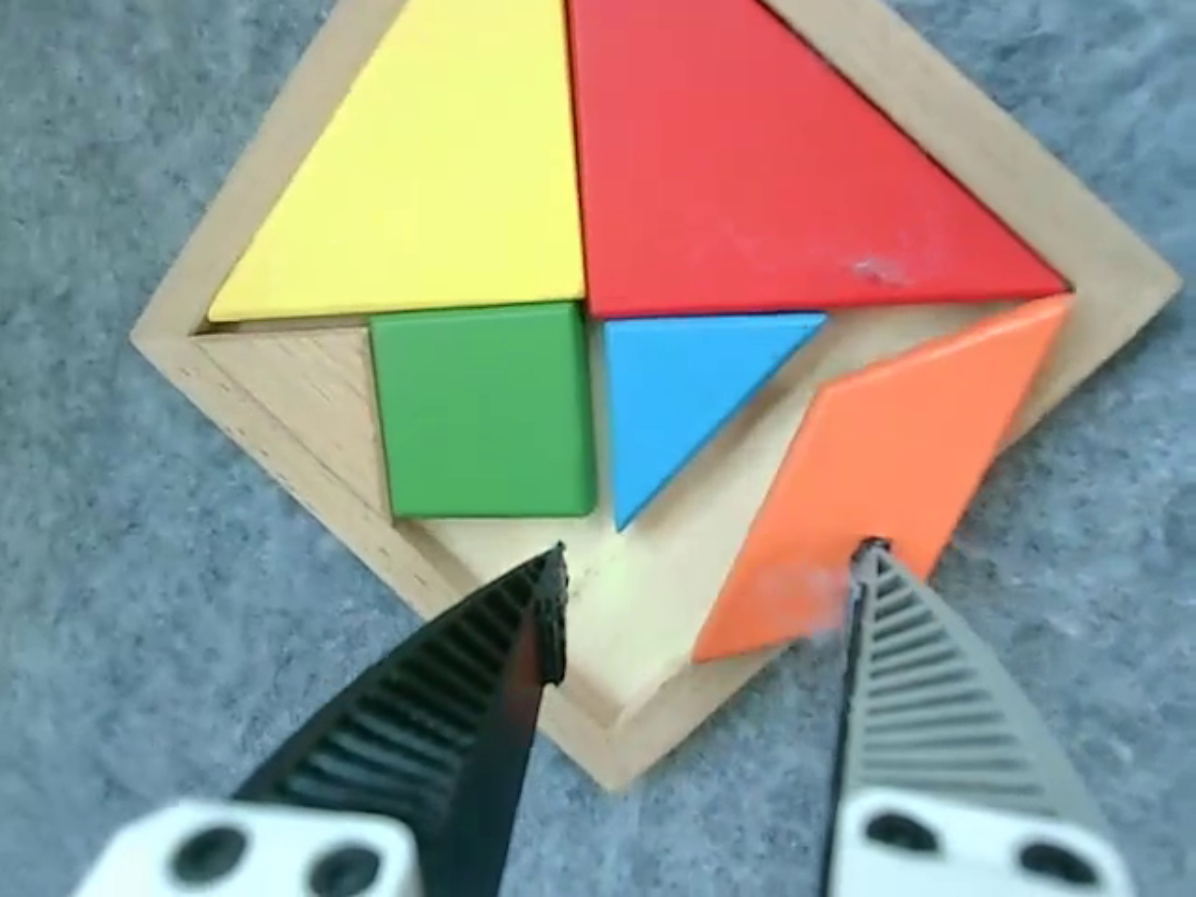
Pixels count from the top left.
Grasp planning: width of the green square, in centimetres? Answer in JSON. -> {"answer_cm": 3.6}
Length of the straight line joining the yellow triangle at column 440, row 187 and the green square at column 488, row 413, in centimetres? Answer in JSON. -> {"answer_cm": 3.6}
